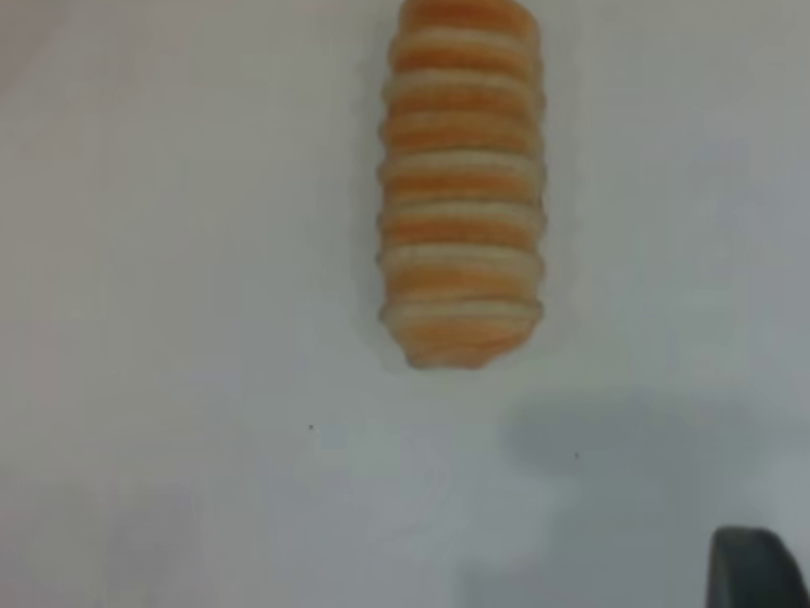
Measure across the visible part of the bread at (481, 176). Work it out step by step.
Real size ≈ 6.3 cm
Edges: (379, 175), (545, 178)
Size in pixels = √((545 − 379)² + (178 − 175)²) = 166 px
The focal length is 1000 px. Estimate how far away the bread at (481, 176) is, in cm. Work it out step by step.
Depth = focal length × real size ÷ size in pixels = 1000 × 6.3 ÷ 166 = 38.0 cm
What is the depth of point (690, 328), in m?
0.406
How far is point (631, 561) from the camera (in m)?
0.395
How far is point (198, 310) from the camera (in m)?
0.398
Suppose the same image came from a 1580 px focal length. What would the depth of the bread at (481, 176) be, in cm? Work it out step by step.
Depth = focal length × real size ÷ size in pixels = 1580 × 6.3 ÷ 166 = 60.0 cm
